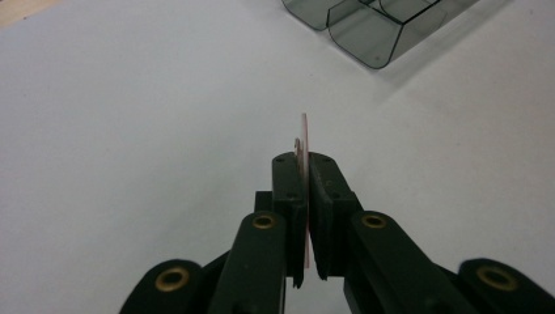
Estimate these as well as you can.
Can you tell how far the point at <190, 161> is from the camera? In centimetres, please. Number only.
18.6
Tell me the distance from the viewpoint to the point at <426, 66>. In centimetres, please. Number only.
22.1
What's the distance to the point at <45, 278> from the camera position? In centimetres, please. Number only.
15.3
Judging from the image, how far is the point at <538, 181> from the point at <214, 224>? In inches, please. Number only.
7.7
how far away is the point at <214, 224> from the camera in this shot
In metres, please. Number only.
0.166
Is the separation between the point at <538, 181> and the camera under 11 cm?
No
